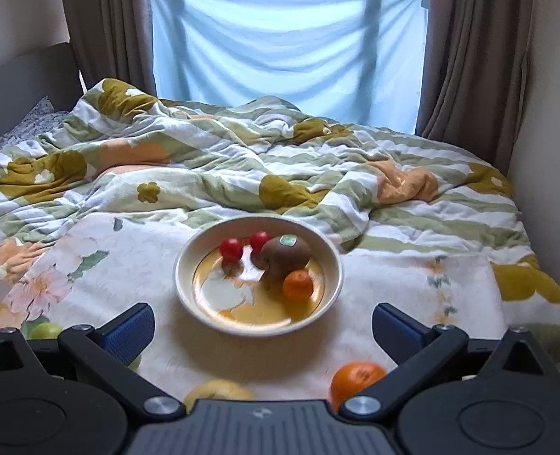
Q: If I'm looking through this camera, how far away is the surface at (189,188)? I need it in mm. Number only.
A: 846
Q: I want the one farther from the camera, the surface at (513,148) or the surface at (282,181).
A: surface at (513,148)
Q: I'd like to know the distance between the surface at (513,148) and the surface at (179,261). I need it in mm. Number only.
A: 1336
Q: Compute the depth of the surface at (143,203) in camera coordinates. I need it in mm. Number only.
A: 816
